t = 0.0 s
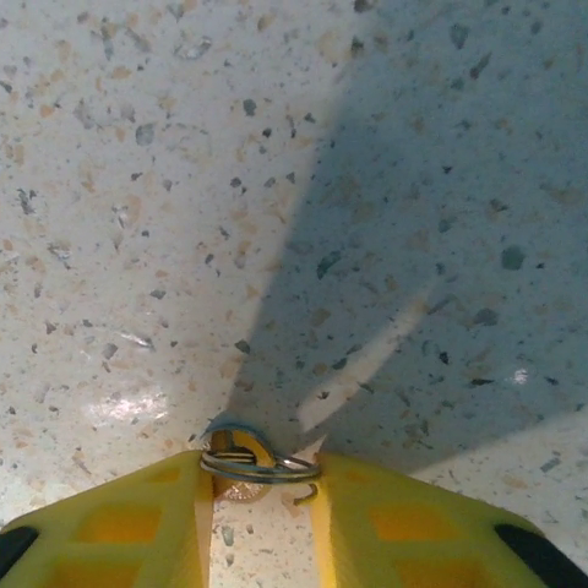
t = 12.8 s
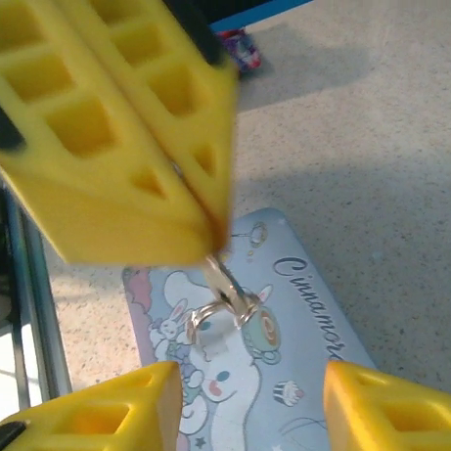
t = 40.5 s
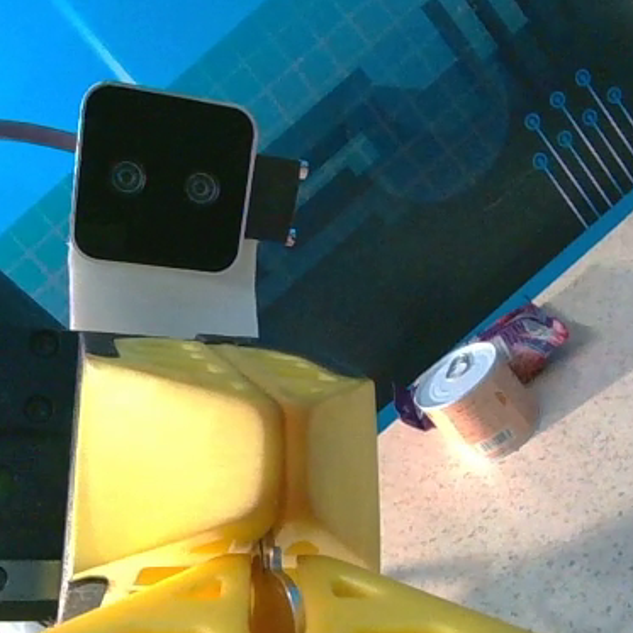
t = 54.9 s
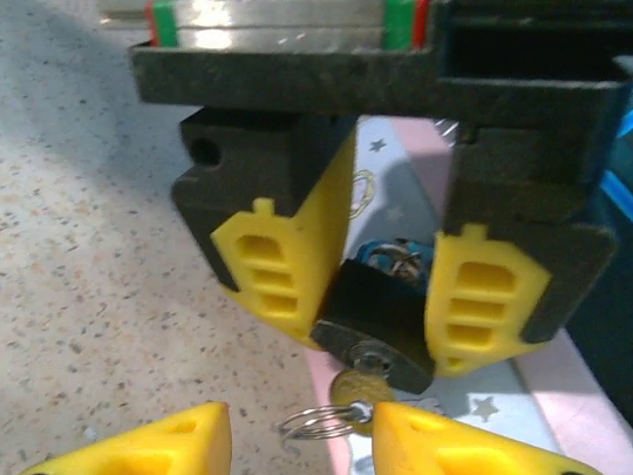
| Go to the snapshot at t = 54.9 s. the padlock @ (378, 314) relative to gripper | Right 0.020 m, then up 0.007 m, then forward 0.030 m |
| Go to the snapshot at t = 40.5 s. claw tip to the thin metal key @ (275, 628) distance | 0.015 m |
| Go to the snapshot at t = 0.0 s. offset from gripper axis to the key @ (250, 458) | Left 0.002 m, then up 0.005 m |
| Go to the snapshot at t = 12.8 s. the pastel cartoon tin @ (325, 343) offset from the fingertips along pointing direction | 0.108 m |
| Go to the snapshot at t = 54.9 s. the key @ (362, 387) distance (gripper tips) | 0.024 m |
